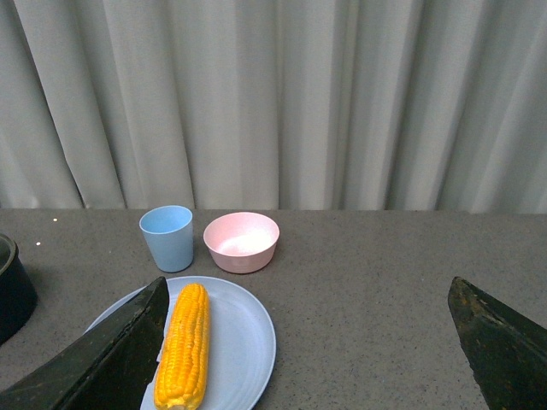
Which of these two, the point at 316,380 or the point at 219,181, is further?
the point at 219,181

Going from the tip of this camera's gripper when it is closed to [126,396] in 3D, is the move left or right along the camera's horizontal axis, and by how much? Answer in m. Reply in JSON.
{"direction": "left", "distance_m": 0.041}

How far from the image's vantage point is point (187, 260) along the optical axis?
0.53 metres

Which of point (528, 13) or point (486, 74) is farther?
point (486, 74)

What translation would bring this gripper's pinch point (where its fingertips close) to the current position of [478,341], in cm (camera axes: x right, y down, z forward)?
(4.3, 1.0, -1.7)

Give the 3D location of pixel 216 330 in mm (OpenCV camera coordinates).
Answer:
(-71, 150, 422)

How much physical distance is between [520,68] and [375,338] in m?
0.49

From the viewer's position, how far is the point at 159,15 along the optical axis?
515mm

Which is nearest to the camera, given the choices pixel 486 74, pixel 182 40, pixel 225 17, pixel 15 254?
pixel 15 254

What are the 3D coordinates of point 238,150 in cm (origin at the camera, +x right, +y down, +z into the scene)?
(-6.5, -10.7, 62.3)

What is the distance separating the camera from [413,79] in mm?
602

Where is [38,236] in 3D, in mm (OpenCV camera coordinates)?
(-433, 50, 618)

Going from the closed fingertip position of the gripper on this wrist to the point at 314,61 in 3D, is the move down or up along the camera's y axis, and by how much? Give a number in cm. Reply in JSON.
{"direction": "up", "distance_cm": 26.6}

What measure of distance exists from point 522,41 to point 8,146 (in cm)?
90.7

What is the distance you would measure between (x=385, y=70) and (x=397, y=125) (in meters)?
0.10

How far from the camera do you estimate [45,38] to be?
1.671ft

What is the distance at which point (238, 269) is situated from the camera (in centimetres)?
51.7

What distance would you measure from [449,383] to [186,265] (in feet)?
1.25

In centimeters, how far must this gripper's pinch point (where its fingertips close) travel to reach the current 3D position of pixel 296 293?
40.0

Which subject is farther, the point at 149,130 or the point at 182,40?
the point at 149,130

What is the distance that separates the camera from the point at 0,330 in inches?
16.46

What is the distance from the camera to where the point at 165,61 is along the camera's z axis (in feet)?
1.80

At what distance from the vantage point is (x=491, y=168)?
63.5 cm

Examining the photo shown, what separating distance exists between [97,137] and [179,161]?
0.15m

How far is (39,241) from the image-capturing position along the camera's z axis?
1.987 ft

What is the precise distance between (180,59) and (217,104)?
3.64 inches

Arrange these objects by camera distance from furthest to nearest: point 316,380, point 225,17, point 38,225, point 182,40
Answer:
1. point 38,225
2. point 182,40
3. point 225,17
4. point 316,380
